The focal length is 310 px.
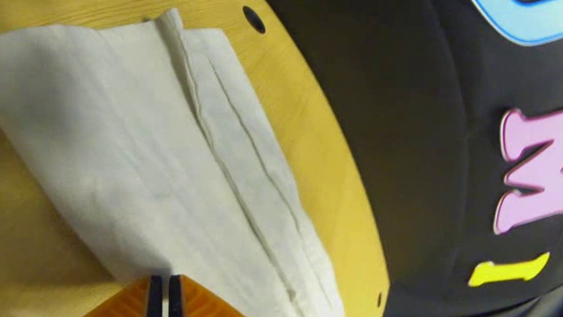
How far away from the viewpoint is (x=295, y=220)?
0.959 feet

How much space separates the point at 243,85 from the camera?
0.287m

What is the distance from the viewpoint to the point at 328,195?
1.557 feet

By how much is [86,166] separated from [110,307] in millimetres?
76

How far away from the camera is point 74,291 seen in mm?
107

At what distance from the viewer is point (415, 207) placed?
70.4 cm

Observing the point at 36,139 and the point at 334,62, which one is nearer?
the point at 36,139

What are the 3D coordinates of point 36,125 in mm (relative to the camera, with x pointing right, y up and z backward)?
(-107, 17, -100)

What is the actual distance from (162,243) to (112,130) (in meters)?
0.073

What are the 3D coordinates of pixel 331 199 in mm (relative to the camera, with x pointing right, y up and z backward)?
(85, -74, -486)

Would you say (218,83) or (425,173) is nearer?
(218,83)

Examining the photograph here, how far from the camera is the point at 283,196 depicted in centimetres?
28.6

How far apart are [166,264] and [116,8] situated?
0.218 meters

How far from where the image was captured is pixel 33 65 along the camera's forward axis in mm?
98

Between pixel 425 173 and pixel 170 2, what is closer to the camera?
pixel 170 2

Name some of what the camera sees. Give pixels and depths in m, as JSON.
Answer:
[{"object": "white trousers", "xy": [150, 150], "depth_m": 0.159}, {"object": "cuffs", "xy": [95, 45], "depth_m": 0.137}]

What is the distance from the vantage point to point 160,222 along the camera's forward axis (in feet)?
0.483

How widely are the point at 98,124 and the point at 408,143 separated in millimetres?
594
